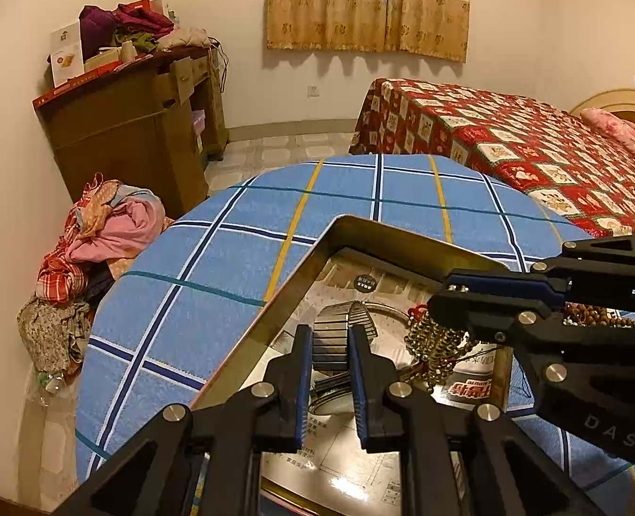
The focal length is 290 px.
please estimate depth for pixel [260, 227]
I need it in m. A rough figure will do. Answer: 0.3 m
please estimate depth for pixel [411, 46]
I need it in m. A rough figure will do. Answer: 1.6 m
please estimate depth for pixel [278, 61]
I need it in m. A rough figure will do. Answer: 1.7 m
please estimate depth for pixel [260, 155]
I need it in m. A rough figure will do. Answer: 1.9 m
please estimate depth for pixel [271, 337]
I need it in m. A rough figure will do. Answer: 0.2 m
